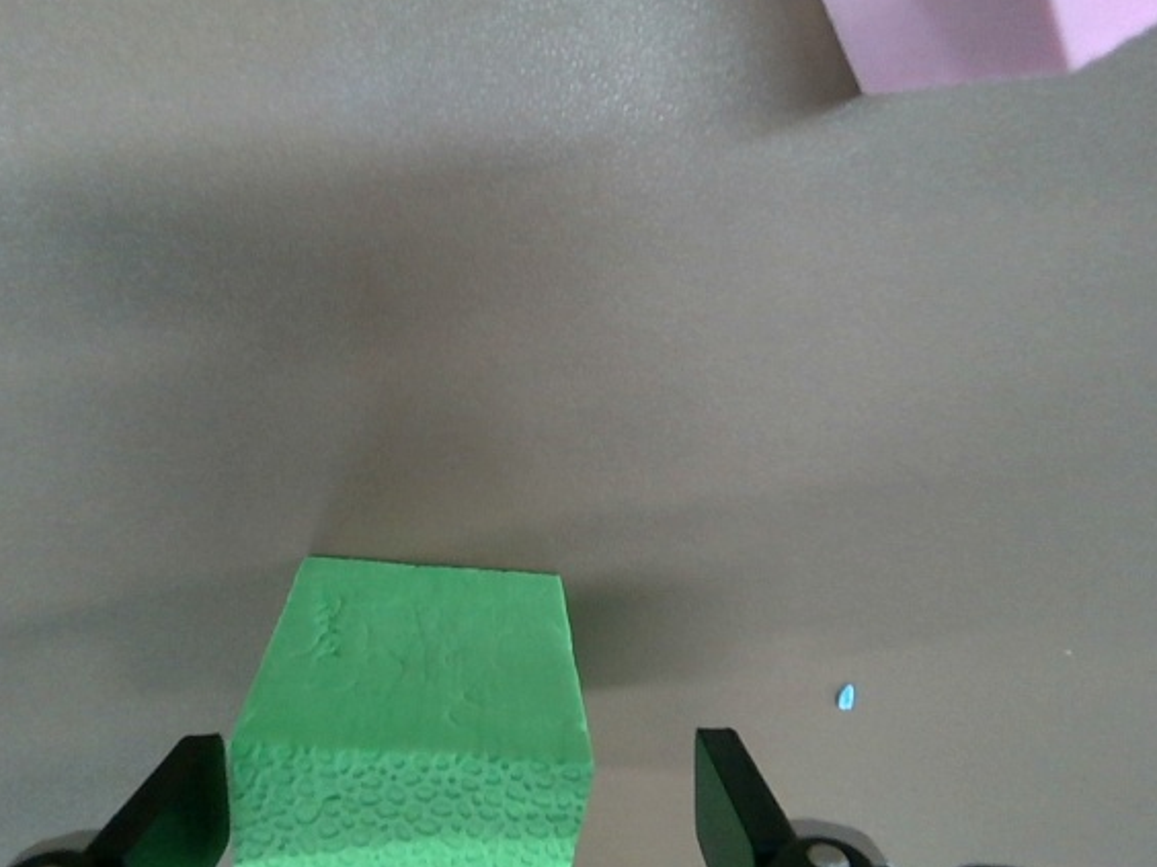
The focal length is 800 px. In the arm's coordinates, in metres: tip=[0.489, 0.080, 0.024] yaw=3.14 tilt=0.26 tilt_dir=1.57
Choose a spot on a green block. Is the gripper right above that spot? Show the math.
Green block: at (411, 749)
Where the gripper would land: (461, 745)
Error right in the image: about -0.005 m
Error up in the image: about 0.025 m
Image right, in the arm's axes = (cos(yaw), sin(yaw)) = (cos(3.14), sin(3.14)) = (-1.000, 0.002)
Image up, in the arm's axes = (-sin(yaw), cos(yaw)) = (-0.002, -1.000)
Move = error right * image right + error up * image up = -0.005 * (-1.000, 0.002) + 0.025 * (-0.002, -1.000) = (0.005, -0.025) m
New position = tip + move = (0.489, 0.080) + (0.005, -0.025) = (0.494, 0.055) m
Length of the move = sqrt(0.005^2 + (-0.025)^2) = 0.025 m
Lined up (within 0.02 m)? 0.025 >= 0.02, so no
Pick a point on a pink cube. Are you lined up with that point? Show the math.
Pink cube: at (922, 23)
Where the gripper would land: (461, 745)
Error right in the image: about 0.076 m
Error up in the image: about 0.133 m
Image right, in the arm's axes = (cos(yaw), sin(yaw)) = (cos(3.14), sin(3.14)) = (-1.000, 0.002)
Image up, in the arm's axes = (-sin(yaw), cos(yaw)) = (-0.002, -1.000)
Move = error right * image right + error up * image up = 0.076 * (-1.000, 0.002) + 0.133 * (-0.002, -1.000) = (-0.076, -0.133) m
New position = tip + move = (0.489, 0.080) + (-0.076, -0.133) = (0.413, -0.053) m
Length of the move = sqrt((-0.076)^2 + (-0.133)^2) = 0.153 m
Lined up (within 0.02 m)? 0.153 >= 0.02, so no
